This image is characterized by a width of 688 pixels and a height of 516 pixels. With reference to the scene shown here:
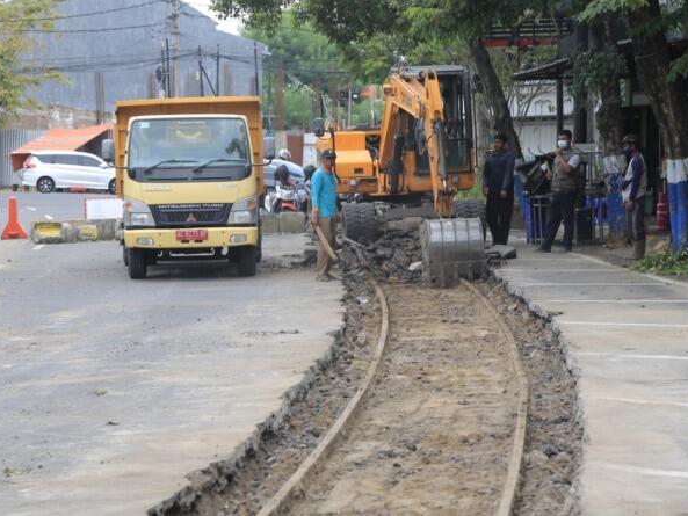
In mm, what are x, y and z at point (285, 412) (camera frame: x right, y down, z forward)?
(-429, 1142, 9832)

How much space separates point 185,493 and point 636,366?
5.30 meters

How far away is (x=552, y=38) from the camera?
103ft

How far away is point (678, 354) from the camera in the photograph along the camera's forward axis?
39.3 ft

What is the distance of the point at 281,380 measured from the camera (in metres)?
11.0

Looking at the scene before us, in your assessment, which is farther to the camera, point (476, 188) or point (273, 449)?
point (476, 188)

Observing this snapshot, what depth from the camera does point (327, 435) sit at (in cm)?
909

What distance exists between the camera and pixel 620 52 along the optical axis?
75.3ft

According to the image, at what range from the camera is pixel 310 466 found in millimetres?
8170

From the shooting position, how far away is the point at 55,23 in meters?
74.2

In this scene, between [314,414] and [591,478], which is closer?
[591,478]

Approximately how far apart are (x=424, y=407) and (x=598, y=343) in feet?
9.34

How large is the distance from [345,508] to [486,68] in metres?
22.2

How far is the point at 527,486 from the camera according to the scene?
7.86 meters

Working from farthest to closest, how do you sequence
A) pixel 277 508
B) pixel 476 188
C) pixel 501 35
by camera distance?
pixel 476 188 > pixel 501 35 > pixel 277 508

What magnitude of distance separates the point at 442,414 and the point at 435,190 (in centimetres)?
1027

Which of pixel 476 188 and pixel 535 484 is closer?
pixel 535 484

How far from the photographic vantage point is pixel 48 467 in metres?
8.02

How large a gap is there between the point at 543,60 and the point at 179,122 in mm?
20708

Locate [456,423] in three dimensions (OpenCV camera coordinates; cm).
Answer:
(82, 121, 974)

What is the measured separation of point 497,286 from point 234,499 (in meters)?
11.1

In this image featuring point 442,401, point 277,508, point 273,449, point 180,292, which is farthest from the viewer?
point 180,292

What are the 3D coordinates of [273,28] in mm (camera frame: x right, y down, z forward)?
(-1676, -5442, 31463)
